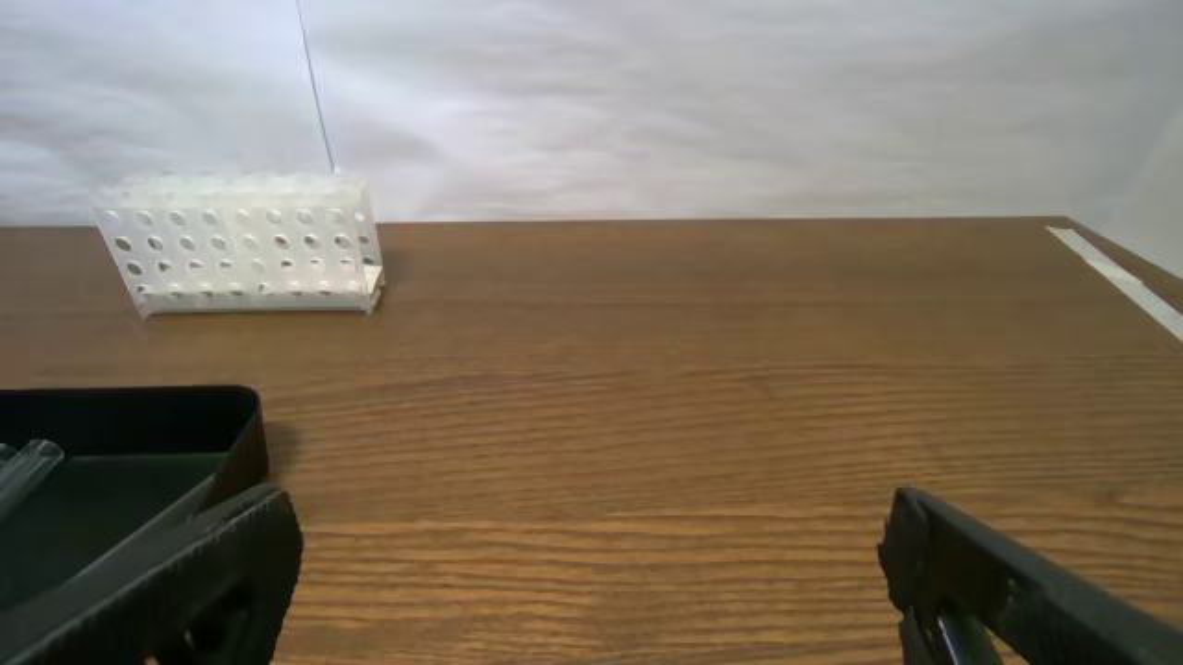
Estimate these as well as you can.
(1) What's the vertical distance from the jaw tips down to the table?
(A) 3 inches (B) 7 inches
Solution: (B) 7 inches
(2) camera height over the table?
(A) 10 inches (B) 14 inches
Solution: (A) 10 inches
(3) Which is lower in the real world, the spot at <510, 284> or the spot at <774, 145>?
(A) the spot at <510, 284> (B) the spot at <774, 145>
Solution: (A) the spot at <510, 284>
